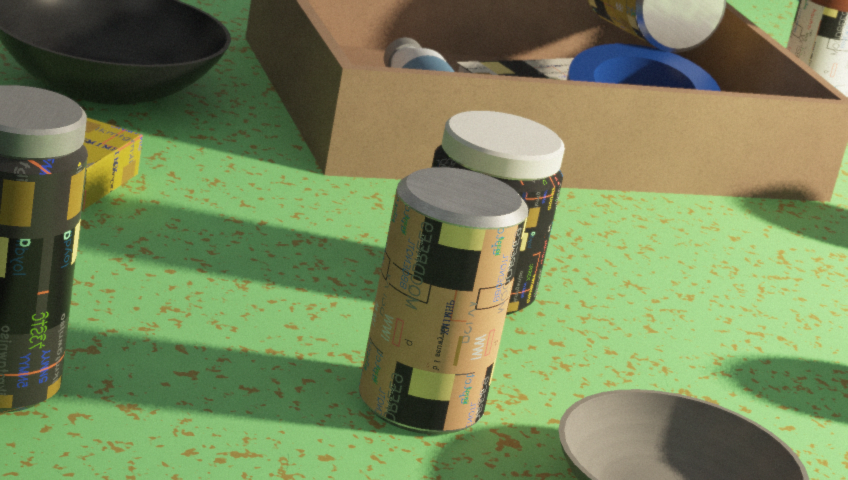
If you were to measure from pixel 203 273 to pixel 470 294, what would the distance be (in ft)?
0.704

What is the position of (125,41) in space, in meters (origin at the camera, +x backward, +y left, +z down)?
(-1.359, 0.215, -0.143)

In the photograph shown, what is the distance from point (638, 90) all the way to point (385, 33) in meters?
0.277

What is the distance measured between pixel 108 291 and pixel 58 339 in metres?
0.137

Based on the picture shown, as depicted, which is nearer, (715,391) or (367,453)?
(367,453)

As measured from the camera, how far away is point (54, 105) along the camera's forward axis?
866mm

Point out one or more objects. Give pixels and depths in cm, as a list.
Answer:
- can [442, 299]: 91.4 cm

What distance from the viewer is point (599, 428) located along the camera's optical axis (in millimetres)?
955

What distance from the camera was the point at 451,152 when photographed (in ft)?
3.468

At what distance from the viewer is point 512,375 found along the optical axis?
1.025m

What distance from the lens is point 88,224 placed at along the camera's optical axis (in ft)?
3.614

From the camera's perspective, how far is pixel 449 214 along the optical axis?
0.900 metres

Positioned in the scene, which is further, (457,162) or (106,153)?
(106,153)

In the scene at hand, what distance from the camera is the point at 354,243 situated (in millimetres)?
1145

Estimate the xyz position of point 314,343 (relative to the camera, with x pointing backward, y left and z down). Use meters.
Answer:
(-1.017, 0.059, 0.056)

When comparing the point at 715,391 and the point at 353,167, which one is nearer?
the point at 715,391

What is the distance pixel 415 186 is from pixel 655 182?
42.2cm

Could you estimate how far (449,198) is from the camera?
3.002ft
